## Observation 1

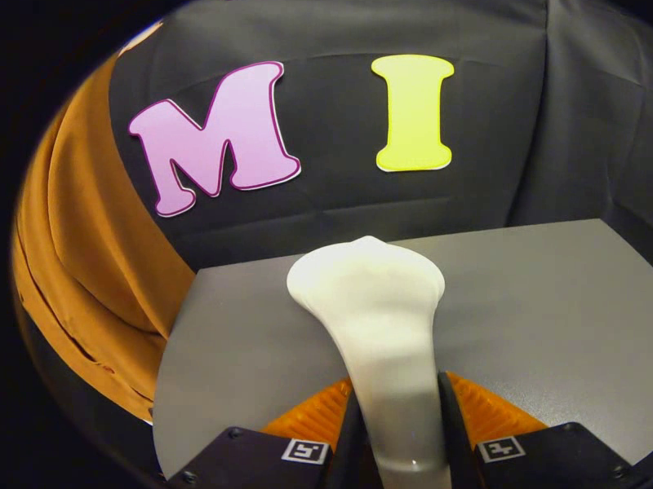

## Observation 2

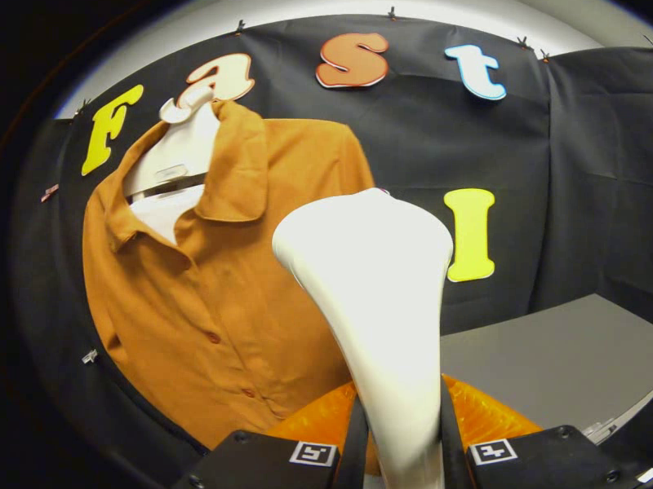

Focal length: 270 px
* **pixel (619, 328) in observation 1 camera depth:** 4.0 inches
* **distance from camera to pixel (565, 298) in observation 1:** 5.6 inches
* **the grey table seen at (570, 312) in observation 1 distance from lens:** 5.2 inches
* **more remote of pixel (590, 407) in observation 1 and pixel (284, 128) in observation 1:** pixel (284, 128) in observation 1
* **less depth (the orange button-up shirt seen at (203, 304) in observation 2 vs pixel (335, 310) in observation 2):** pixel (335, 310) in observation 2
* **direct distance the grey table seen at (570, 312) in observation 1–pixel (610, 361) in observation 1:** 2.4 inches
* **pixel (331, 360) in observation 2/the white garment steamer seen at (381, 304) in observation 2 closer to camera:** the white garment steamer seen at (381, 304) in observation 2
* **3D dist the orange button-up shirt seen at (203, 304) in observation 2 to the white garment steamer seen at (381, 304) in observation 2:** 9.1 inches
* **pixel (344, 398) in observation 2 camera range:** 4.2 inches
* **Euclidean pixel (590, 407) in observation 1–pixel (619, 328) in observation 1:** 3.4 inches
